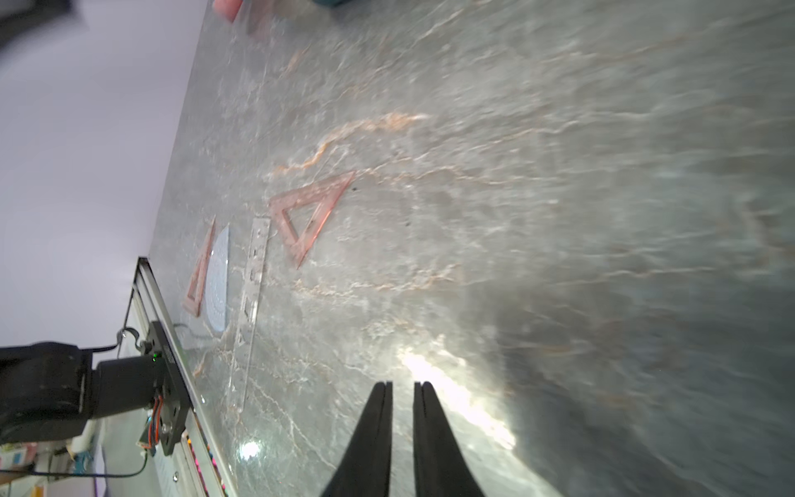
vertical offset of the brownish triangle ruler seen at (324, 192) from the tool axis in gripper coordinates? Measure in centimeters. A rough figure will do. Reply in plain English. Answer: The up/down move of the end effector in its own frame that lines it up with the brownish triangle ruler seen at (324, 192) is 3cm up.
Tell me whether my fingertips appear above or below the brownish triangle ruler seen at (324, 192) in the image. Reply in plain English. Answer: The fingertips appear below the brownish triangle ruler seen at (324, 192) in the image.
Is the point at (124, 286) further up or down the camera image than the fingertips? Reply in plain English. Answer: In the camera image, the point at (124, 286) appears further up.
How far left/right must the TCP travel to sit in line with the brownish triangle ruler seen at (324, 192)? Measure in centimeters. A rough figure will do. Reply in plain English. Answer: The side-to-side move that centers the gripper on the brownish triangle ruler seen at (324, 192) is 6cm left.
